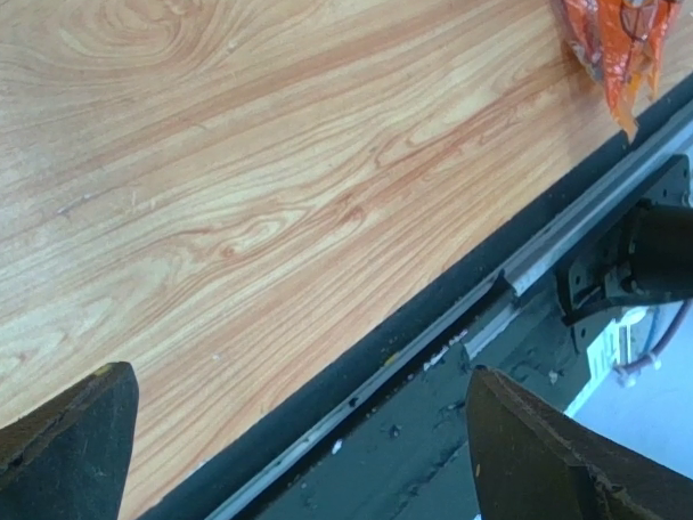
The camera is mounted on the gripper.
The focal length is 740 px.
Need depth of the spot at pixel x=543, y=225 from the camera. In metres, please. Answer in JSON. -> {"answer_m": 0.466}
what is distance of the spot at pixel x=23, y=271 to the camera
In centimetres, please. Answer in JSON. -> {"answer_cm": 22.7}
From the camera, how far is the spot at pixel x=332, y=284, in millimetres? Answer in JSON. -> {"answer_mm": 332}
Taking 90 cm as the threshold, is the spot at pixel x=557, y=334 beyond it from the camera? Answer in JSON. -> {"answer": false}
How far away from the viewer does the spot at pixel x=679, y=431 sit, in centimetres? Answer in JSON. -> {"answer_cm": 69.2}
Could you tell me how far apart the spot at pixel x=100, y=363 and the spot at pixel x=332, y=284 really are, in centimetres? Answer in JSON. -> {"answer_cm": 11.6}
